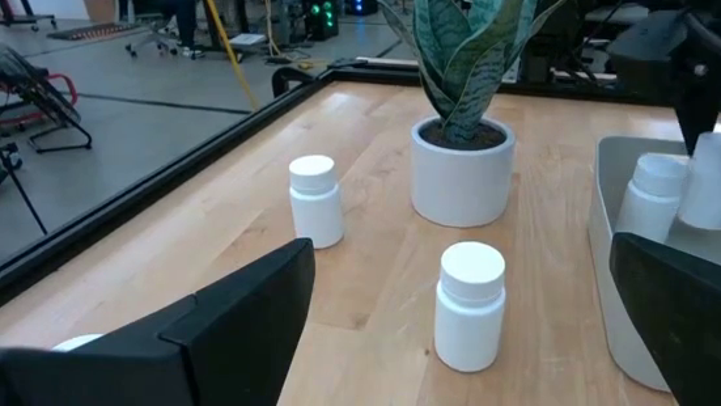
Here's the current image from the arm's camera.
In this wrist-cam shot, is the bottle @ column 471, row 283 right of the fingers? yes
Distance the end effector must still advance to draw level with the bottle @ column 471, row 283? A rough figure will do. about 96 millimetres
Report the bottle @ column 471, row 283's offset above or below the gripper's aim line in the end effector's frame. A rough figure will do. 76 millimetres down
